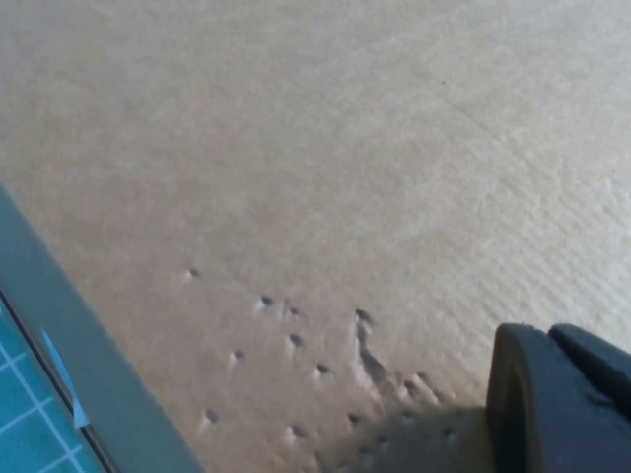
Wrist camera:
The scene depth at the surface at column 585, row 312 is 14 cm.
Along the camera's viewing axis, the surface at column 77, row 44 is 17 cm out.
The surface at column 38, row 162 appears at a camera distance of 15 cm.
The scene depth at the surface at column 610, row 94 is 19 cm.
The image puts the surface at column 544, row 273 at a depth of 14 cm.
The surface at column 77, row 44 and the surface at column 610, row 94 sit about 16 cm from each other.
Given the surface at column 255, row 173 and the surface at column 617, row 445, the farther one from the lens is the surface at column 255, row 173.
